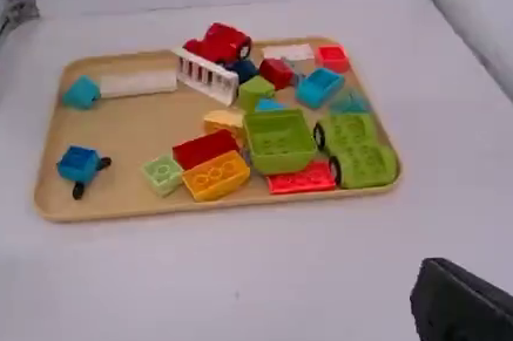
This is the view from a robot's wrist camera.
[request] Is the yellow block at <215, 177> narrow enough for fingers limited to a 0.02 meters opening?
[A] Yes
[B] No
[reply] B
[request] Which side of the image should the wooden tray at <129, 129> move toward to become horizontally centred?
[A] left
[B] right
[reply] B
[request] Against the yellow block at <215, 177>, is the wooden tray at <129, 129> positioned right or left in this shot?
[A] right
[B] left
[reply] B
